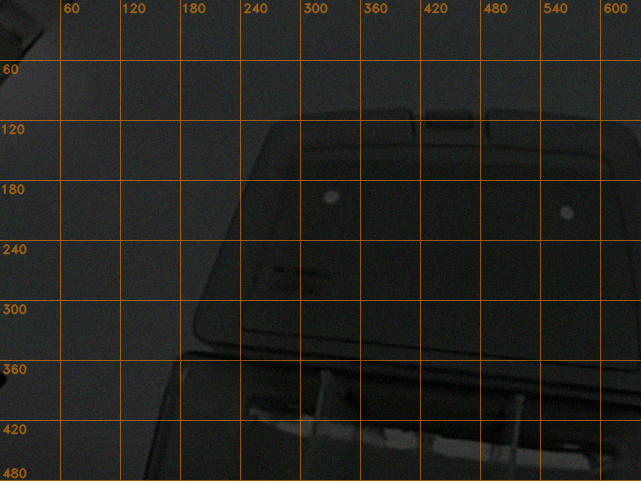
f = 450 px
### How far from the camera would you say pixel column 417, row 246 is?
approx. 15.9 cm

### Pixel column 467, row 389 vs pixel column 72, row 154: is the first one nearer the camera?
yes

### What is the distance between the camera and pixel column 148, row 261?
approx. 23.2 cm

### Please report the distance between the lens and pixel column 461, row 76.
approx. 23.5 cm

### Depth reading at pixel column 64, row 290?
approx. 24.7 cm

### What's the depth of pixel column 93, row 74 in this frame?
approx. 41.8 cm

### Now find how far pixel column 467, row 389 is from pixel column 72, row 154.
approx. 35.3 cm

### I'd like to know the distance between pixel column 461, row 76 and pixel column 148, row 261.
approx. 20.3 cm

